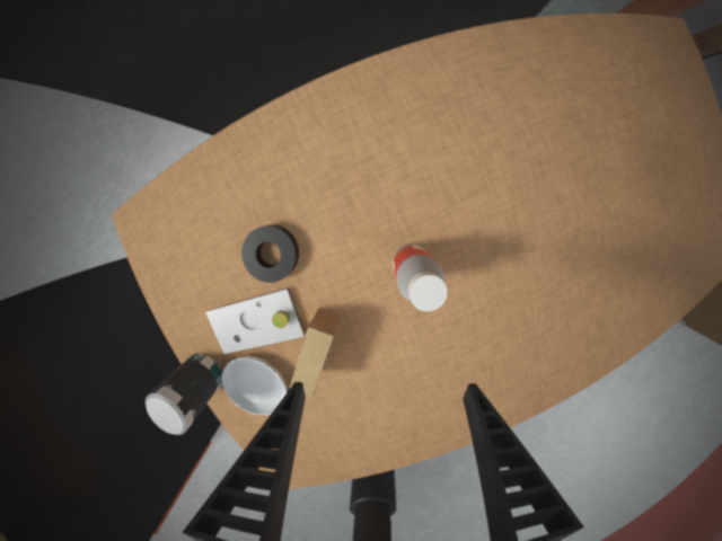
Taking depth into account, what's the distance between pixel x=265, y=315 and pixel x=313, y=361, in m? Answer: Roughly 0.095 metres
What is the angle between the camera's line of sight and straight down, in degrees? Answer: Roughly 13 deg
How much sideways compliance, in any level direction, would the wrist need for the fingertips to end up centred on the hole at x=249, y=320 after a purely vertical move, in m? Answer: Roughly 0.180 metres
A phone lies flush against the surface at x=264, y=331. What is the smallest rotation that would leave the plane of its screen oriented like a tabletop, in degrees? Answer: Roughly 1 deg
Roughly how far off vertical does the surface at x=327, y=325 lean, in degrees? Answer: Roughly 0 deg
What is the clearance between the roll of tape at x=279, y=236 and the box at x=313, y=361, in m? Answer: Roughly 0.056 metres
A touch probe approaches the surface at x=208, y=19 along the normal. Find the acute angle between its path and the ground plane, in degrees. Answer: Roughly 0 deg
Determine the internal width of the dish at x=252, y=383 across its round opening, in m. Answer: Roughly 0.096 metres
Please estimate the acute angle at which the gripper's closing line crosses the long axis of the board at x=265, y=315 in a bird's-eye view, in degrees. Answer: Roughly 17 deg
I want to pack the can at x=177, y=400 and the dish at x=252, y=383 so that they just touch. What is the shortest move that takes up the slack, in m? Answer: Roughly 0.008 metres
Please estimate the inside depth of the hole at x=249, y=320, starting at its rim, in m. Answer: Roughly 0.005 metres
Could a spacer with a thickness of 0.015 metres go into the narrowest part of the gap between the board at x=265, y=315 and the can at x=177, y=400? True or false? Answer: True
